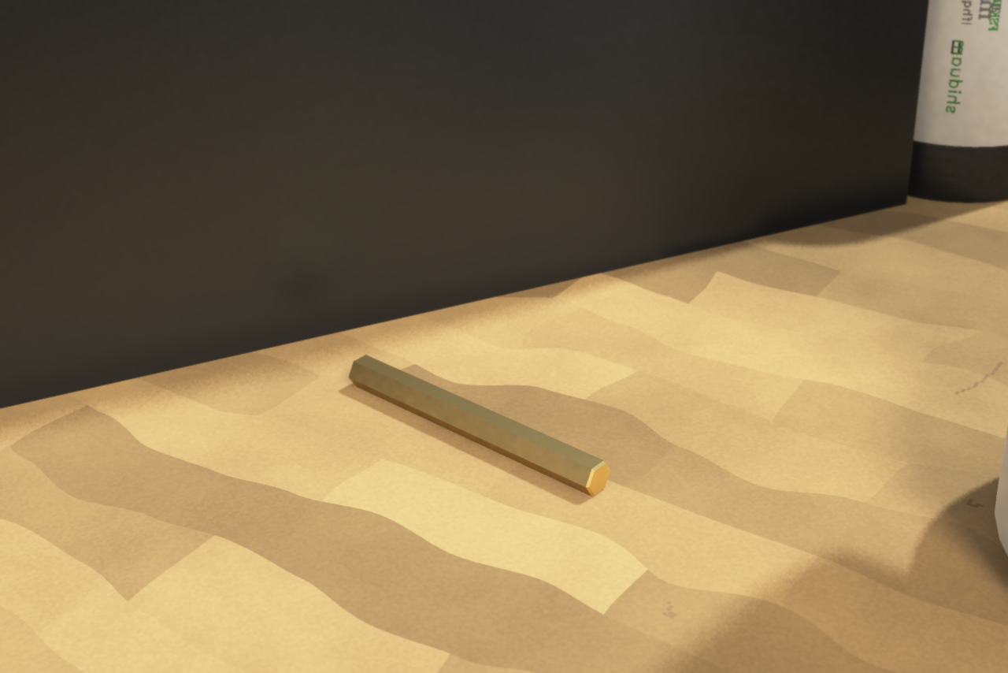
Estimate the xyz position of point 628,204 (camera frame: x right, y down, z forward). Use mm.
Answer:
(28, -30, 321)

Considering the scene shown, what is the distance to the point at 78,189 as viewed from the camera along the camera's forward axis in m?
0.269

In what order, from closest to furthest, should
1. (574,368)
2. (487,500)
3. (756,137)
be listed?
1. (487,500)
2. (574,368)
3. (756,137)

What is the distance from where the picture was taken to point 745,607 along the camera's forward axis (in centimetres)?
22.1

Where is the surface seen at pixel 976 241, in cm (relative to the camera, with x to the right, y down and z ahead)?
(11.2, -2.2, 33.4)

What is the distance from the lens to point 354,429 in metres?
0.271

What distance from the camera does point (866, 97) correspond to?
0.334 metres

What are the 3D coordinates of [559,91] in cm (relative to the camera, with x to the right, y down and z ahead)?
(1.2, -5.2, 30.1)

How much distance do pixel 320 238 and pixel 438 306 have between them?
33 mm

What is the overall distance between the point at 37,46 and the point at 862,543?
0.169 metres

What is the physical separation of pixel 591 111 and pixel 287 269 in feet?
0.242

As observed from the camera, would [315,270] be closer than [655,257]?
Yes

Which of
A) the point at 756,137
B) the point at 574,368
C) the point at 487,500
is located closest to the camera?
the point at 487,500

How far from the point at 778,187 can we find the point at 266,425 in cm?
13.8

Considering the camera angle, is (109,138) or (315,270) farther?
(315,270)

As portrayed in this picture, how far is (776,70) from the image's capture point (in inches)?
12.64

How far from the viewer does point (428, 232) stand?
303mm

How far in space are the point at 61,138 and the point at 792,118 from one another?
0.163 meters

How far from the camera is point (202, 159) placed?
0.907ft

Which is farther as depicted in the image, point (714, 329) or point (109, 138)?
point (714, 329)

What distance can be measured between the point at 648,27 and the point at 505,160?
0.137 feet

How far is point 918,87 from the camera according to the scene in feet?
1.113

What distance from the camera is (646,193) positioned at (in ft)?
1.055
